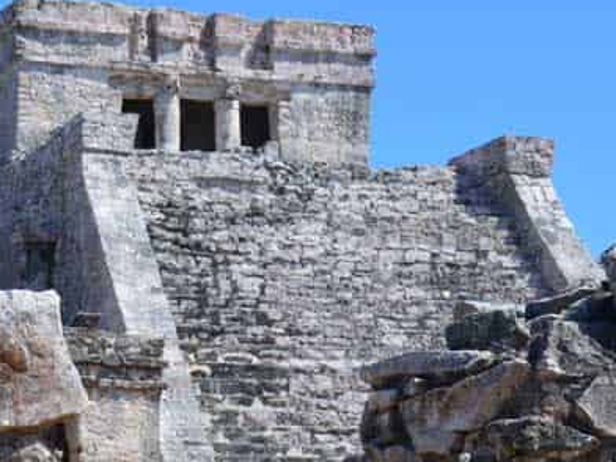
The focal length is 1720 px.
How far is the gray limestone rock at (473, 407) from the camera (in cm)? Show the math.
Edge pixels: (406, 433), (530, 371)
Actual size ≈ 42.1 cm
Size in the image = √((530 - 406)² + (433 - 371)²) = 139 px
Distance from the camera = focal length × actual size / size in the image = 1720 × 42.1 / 139 = 520.9 cm
